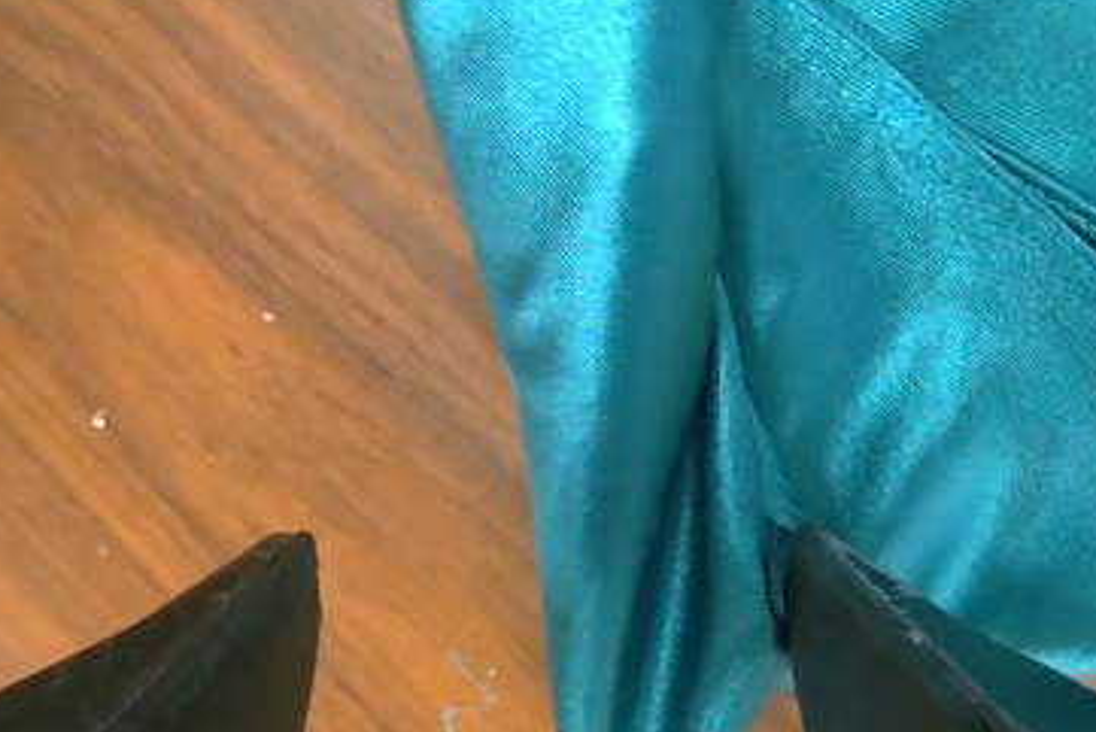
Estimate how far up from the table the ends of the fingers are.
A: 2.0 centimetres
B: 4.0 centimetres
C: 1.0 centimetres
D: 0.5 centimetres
B: 4.0 centimetres

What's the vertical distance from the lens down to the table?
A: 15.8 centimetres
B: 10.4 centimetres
A: 15.8 centimetres

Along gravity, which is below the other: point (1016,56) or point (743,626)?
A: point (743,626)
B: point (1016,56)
B: point (1016,56)

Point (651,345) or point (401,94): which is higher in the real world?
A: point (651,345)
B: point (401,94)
A: point (651,345)

